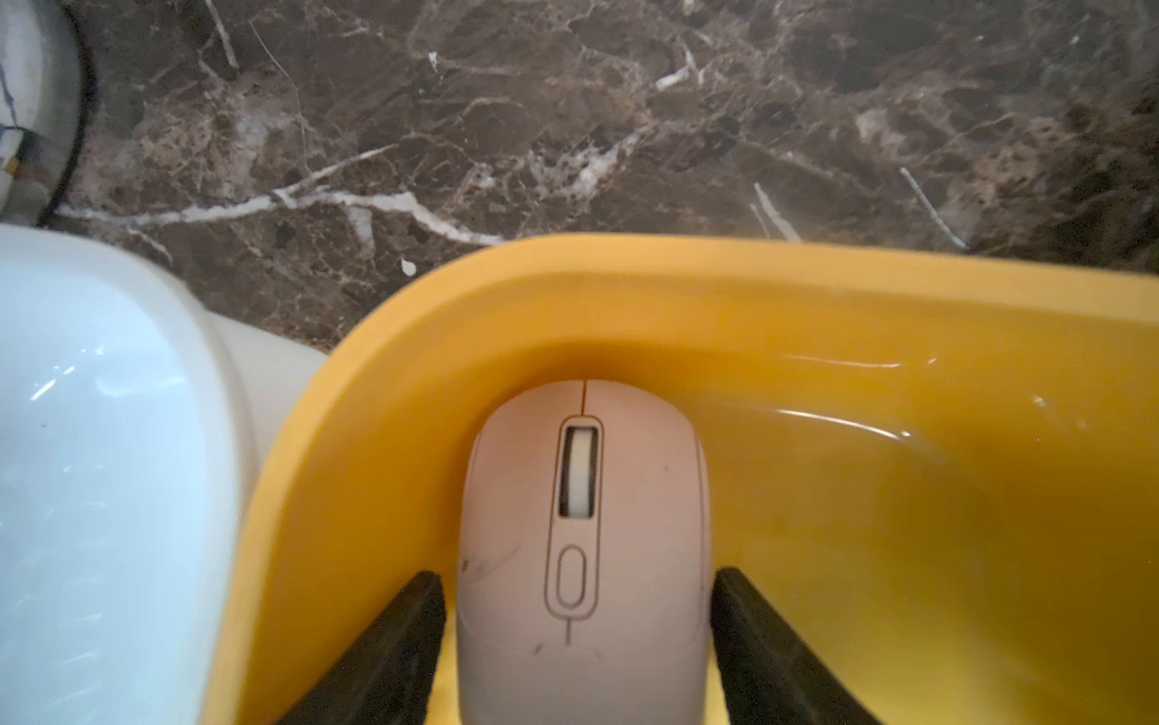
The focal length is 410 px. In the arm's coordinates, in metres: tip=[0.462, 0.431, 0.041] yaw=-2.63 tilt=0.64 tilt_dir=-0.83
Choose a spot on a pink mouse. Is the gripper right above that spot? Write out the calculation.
Pink mouse: at (582, 539)
Where the gripper would land: (579, 593)
Error right in the picture ≈ 0.003 m
Error up in the picture ≈ 0.014 m
Picture right, in the arm's axes = (cos(yaw), sin(yaw)) = (cos(-2.63), sin(-2.63)) = (-0.872, -0.490)
Picture up, in the arm's axes = (-sin(yaw), cos(yaw)) = (0.490, -0.872)
Move = error right × picture right + error up × picture up = 0.003 × (-0.872, -0.490) + 0.014 × (0.490, -0.872) = (0.004, -0.014) m
New position = tip + move = (0.462, 0.431) + (0.004, -0.014) = (0.466, 0.417) m
Distance to move = √(0.004² + (-0.014)²) = 0.015 m
Lined up (within 0.02 m)? 0.015 < 0.02, so yes
